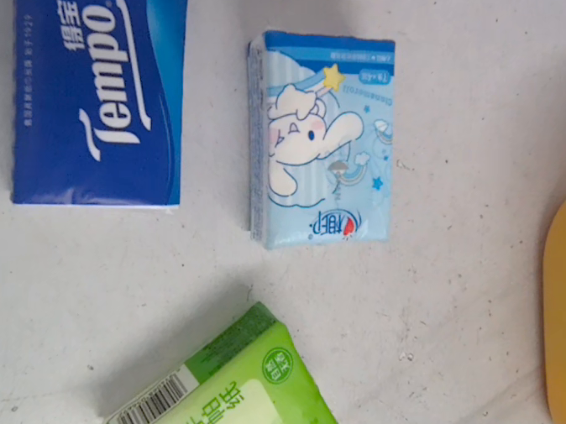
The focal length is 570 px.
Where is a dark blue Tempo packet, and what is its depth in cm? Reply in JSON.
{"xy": [98, 59], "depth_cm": 16.9}
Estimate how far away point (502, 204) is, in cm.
28.0
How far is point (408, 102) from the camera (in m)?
0.25
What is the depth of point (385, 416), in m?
0.27
